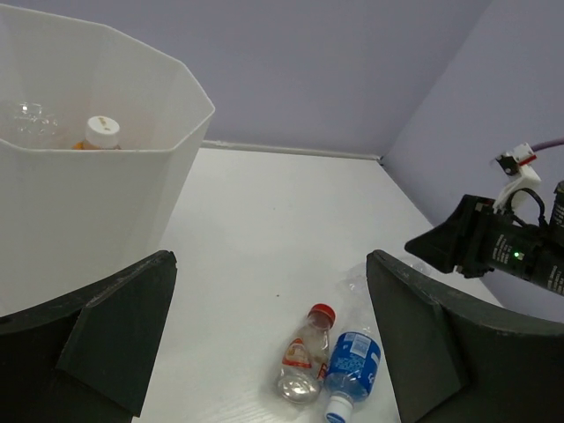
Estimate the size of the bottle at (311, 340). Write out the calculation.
Real size ~ 14.8 cm
Endpoints: (293, 402), (323, 304)
Size in pixels = sqrt((323 - 293)**2 + (402 - 304)**2) = 102 px
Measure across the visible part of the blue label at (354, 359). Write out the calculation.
Real size ~ 6.2 cm
Endpoints: (333, 351), (378, 368)
Size in pixels = sqrt((378 - 333)**2 + (368 - 351)**2) = 48 px
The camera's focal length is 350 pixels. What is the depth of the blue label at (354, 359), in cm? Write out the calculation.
Depth = focal length * real size / size in pixels = 350 * 6.2 / 48 = 45.2 cm
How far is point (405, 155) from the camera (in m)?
1.041
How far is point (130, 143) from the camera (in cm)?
39.8
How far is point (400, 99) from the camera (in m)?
0.941
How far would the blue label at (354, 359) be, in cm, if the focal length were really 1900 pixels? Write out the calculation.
Depth = focal length * real size / size in pixels = 1900 * 6.2 / 48 = 245.4 cm
